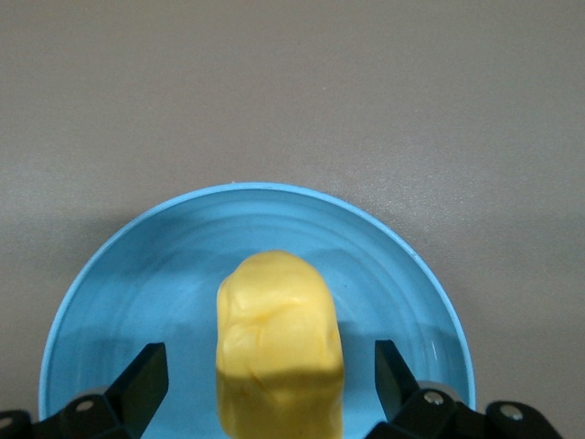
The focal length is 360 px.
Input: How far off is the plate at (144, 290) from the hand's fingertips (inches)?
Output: roughly 2.8 inches
